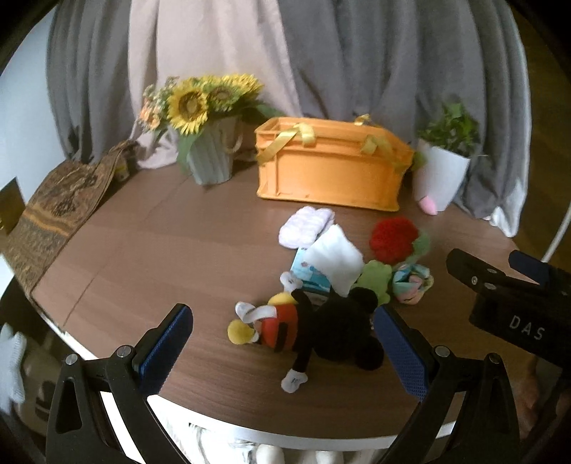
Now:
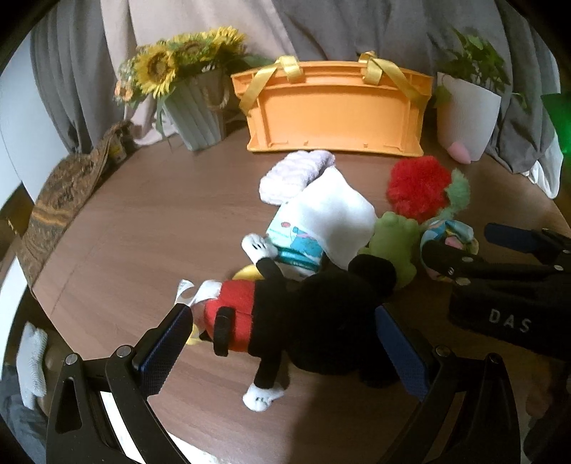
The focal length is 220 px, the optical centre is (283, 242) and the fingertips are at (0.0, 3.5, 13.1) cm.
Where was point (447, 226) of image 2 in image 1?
[411, 268]
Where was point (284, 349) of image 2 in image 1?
[313, 347]
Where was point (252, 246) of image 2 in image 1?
[288, 281]
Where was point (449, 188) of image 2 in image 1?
[415, 242]
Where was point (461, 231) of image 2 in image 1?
[421, 271]
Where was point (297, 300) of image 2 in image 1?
[322, 315]
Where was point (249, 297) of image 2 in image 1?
[294, 315]
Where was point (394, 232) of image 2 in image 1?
[376, 273]
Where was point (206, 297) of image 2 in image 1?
[265, 316]
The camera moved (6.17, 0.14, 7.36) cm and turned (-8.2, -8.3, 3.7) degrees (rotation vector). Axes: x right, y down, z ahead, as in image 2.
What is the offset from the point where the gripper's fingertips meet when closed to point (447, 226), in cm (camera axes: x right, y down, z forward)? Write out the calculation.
Match in image 1: (411, 268)
Lens distortion: too large to triangulate
Estimated depth: about 13.6 cm
Right of the camera: about 12.8 cm
Down from the camera: about -1.3 cm
Offset = (right, down, depth) - fingertips = (12.8, -1.3, 13.6) - (0.0, 3.5, 13.1) = (12.8, -4.8, 0.5) cm
Between the fingers? no
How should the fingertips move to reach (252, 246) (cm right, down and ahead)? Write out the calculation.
Match in image 1: (288, 281)
Lens distortion: small
With the camera's turn undone = (288, 281) rotated by (8.2, 8.3, -3.7) degrees = (321, 248)
Parallax in x = 321 - 252 = 69 px
Pixels from centre = 321 - 283 = 38 px
Depth = (focal length * move right - pixels from centre * move ahead) / parallax = (220 * 6.17 - 38 * 7.36) / 69 = (1357.4 - 279.68) / 69 = 1077.72 / 69 = 15.6 cm
Right of the camera = (x - centre x) * depth / focal length = (252 - 283) * 15.6 / 220 = -2.2 cm
Down from the camera = (y - centre y) * depth / focal length = (246 - 242) * 15.6 / 220 = 0.3 cm
Offset = (right, down, depth) - fingertips = (-2.2, 0.3, 15.6) - (0.0, 3.5, 13.1) = (-2.2, -3.2, 2.5) cm
Between the fingers? no
